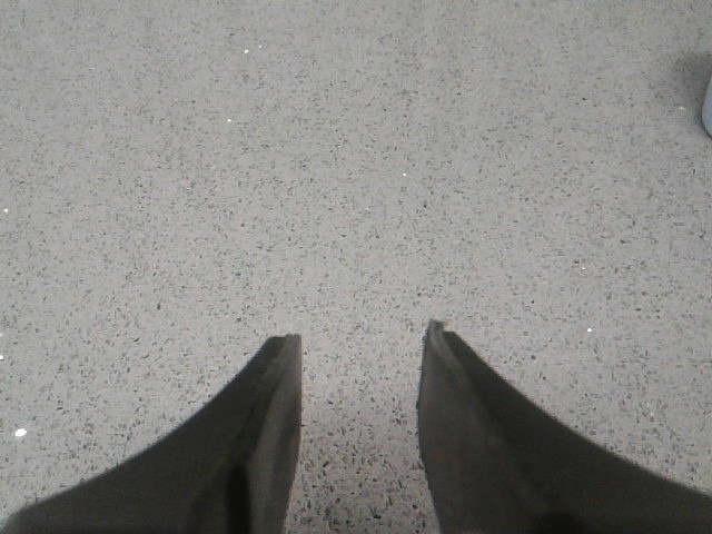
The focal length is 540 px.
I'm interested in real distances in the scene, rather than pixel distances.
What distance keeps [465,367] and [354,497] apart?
7.38 inches

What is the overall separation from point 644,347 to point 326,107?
0.256 meters

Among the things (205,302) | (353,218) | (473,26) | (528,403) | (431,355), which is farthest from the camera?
(473,26)

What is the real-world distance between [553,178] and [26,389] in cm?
33.1

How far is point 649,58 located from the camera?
40.5cm

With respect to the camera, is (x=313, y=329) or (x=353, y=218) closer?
(x=313, y=329)

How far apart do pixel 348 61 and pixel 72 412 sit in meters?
0.302

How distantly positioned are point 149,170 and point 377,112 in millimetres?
164

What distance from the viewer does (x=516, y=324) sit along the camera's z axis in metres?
0.299

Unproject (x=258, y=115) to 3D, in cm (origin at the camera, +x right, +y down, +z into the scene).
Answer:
(-7.2, -9.3, 39.8)

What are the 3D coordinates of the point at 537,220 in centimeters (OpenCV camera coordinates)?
(11.0, -1.3, 33.4)

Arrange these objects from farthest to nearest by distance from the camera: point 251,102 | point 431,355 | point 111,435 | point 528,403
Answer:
point 251,102
point 111,435
point 431,355
point 528,403

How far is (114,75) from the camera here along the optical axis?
0.432 metres

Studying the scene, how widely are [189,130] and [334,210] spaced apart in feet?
0.428

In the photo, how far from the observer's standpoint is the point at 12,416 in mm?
287

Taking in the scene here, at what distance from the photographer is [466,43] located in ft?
1.401

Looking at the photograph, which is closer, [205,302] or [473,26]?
[205,302]

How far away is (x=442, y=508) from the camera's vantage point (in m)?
0.100

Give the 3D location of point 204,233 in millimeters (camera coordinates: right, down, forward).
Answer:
(-96, -6, 344)

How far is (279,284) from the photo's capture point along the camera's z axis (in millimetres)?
321

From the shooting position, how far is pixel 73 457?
27.4 centimetres

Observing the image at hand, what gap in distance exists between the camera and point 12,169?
0.384 meters

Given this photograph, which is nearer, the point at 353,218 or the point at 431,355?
the point at 431,355
